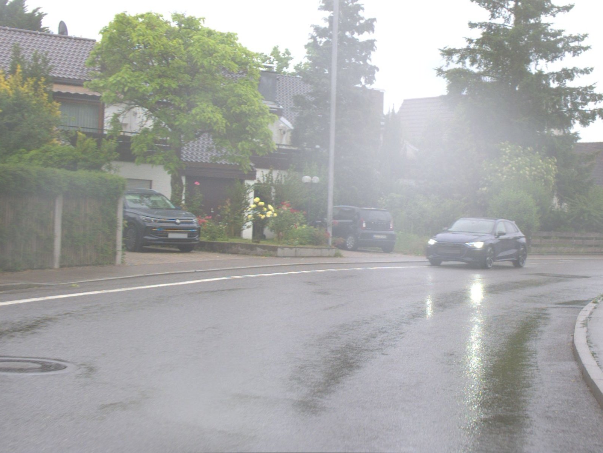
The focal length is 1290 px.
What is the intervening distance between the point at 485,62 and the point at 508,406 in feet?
166

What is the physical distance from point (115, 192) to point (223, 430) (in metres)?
18.8

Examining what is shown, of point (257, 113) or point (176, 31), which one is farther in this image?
point (176, 31)

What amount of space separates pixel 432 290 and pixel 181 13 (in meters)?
18.8

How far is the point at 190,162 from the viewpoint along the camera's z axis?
126ft

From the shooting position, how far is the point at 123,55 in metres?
39.5

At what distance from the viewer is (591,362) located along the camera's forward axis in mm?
12725

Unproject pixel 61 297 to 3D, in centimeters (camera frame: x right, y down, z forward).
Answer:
(-343, 101, 1845)

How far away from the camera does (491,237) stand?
36.4m

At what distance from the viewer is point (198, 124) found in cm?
3843

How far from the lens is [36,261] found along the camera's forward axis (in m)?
24.2

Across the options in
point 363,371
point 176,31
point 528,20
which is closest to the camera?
point 363,371

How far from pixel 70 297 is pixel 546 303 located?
835cm

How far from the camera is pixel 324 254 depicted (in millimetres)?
35556

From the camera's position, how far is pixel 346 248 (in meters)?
36.9

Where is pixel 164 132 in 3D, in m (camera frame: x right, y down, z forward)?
(-4.00, -2.71, 37.63)

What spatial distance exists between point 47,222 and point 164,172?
19175mm

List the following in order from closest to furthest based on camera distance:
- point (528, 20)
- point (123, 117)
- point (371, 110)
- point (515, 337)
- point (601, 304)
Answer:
point (515, 337)
point (601, 304)
point (123, 117)
point (371, 110)
point (528, 20)

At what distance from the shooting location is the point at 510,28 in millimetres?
59576

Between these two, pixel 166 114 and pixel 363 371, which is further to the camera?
pixel 166 114

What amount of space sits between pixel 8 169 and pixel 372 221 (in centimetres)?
1941

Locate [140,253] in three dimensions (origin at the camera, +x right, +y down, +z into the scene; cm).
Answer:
(-391, 66, 3128)

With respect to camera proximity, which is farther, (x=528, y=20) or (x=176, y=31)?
(x=528, y=20)
